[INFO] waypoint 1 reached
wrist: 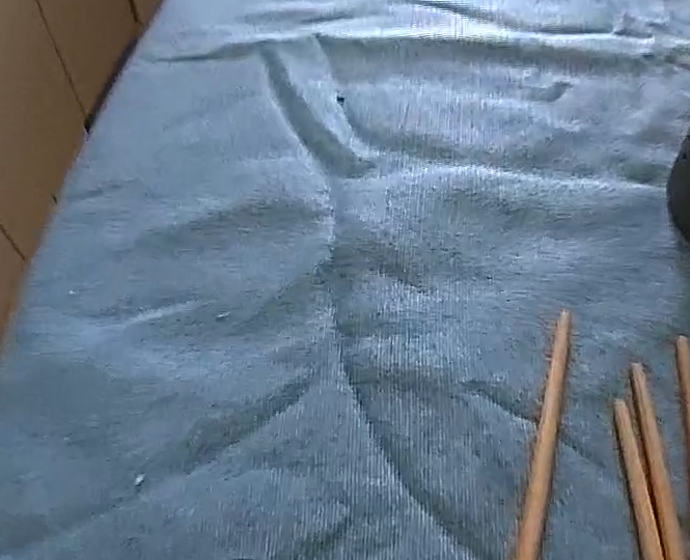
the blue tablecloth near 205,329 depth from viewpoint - 24.3 centimetres
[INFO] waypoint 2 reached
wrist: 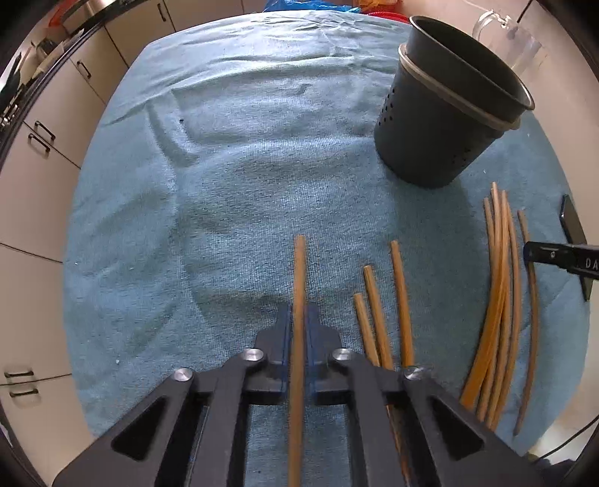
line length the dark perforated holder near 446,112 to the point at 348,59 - 17.2 centimetres
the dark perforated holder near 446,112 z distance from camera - 8.1 centimetres
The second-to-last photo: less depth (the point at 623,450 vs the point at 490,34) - The point at 623,450
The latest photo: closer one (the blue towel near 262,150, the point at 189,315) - The point at 189,315
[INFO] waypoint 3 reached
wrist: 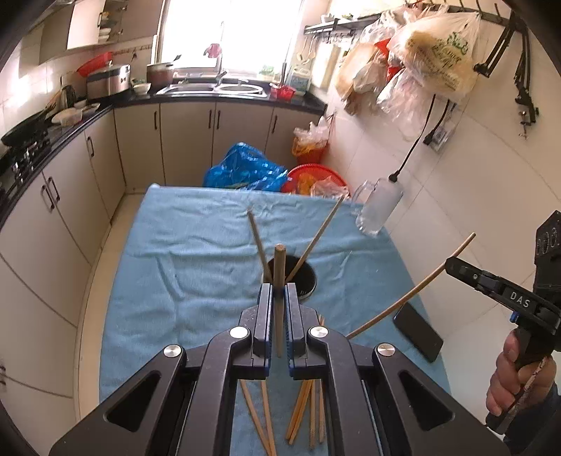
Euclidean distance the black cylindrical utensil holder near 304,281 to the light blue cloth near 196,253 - 22.7 centimetres
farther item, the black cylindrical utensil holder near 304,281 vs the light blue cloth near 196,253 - The light blue cloth
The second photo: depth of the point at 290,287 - 13.1 centimetres
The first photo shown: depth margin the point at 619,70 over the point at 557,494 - 12.5 centimetres
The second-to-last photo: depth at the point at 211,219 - 13.9 centimetres
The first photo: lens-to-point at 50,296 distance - 25.9 centimetres
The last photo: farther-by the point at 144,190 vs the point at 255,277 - 105.8 centimetres
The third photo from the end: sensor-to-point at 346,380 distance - 22.7 centimetres
